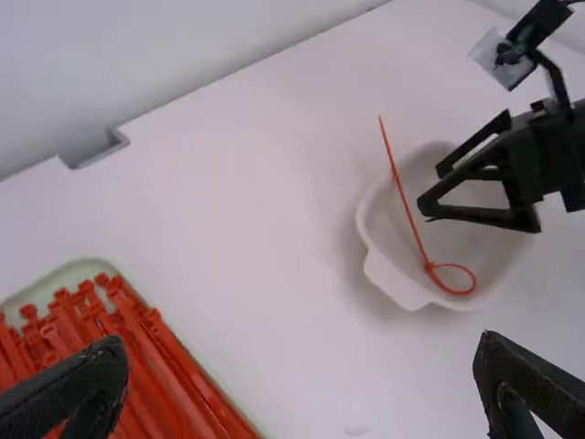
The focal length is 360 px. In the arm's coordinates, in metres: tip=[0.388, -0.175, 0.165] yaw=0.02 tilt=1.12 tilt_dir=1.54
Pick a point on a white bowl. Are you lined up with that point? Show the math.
White bowl: pixel (388, 275)
Where the gripper would land, going straight down: below the picture
Error right in the picture ≈ 0.089 m
Error up in the picture ≈ 0.115 m
Picture right, in the arm's axes = (cos(yaw), sin(yaw)) = (cos(0.02), sin(0.02)) = (1.000, 0.020)
Picture up, in the arm's axes = (-sin(yaw), cos(yaw)) = (-0.020, 1.000)
Move = error right × picture right + error up × picture up = 0.089 × (1.000, 0.020) + 0.115 × (-0.020, 1.000) = (0.087, 0.117) m
Goal = tip + move = (0.388, -0.175) + (0.087, 0.117) = (0.475, -0.058) m
Distance to move = √(0.087² + 0.117²) = 0.146 m
Lined up (within 0.02 m)? 0.146 ≥ 0.02, so no
